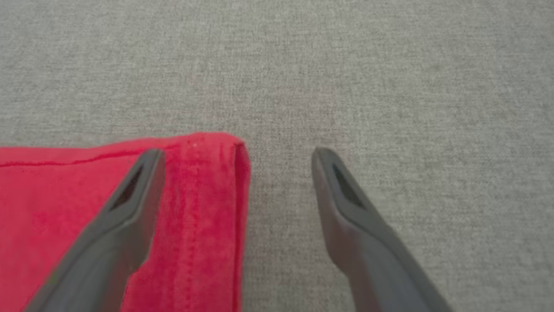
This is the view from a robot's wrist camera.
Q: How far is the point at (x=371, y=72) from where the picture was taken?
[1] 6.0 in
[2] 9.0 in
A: 1
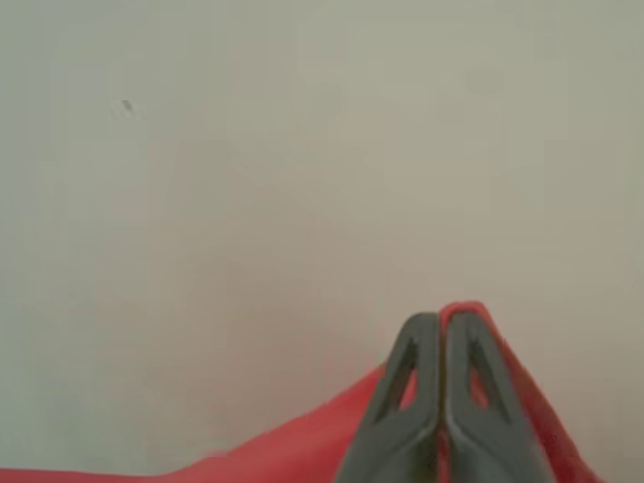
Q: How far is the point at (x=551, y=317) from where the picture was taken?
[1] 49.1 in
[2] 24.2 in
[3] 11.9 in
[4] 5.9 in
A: 3
